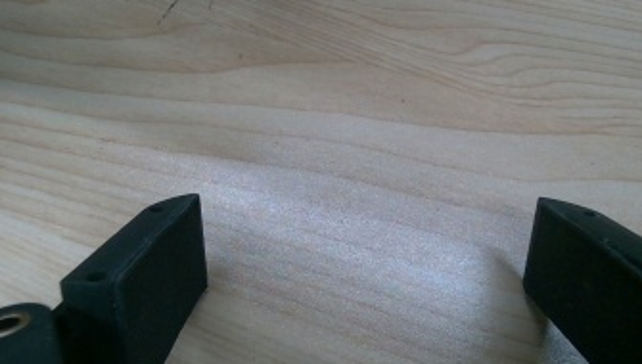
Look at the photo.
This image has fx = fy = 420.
Prompt: Point (x=275, y=110) farther than point (x=119, y=271) by? Roughly is fine.
Response: about 122 millimetres

Prompt: Give me the range from the camera to point (x=184, y=14). Roughly is fine.
Response: about 230 millimetres

Prompt: Tell me the distance from the viewpoint to point (x=324, y=311). Roughly is fine.
Response: about 146 millimetres

Prompt: Camera-to-point (x=275, y=158) range? Roughly is fine.
Response: about 180 millimetres

Prompt: Point (x=531, y=156) is how far from the camera? Roughly is fine.
Response: about 178 millimetres

